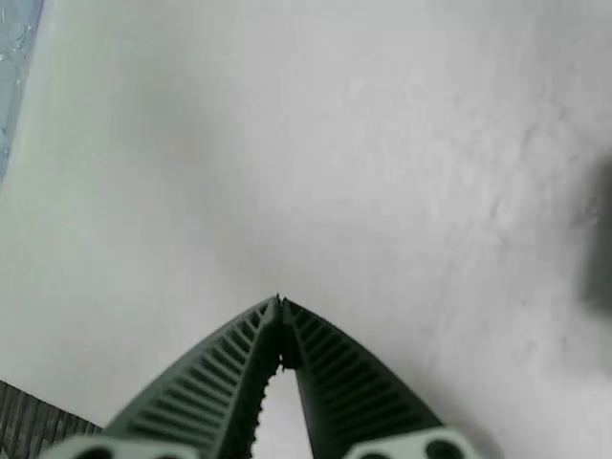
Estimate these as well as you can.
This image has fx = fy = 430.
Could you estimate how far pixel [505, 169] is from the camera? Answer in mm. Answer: 260
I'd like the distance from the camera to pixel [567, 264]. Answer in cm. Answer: 25.3
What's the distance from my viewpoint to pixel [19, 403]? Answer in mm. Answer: 1250
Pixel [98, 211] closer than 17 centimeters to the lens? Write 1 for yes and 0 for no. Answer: 0
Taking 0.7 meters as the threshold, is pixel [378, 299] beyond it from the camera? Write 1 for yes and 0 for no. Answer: 0
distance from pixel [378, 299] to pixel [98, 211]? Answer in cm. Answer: 21.7
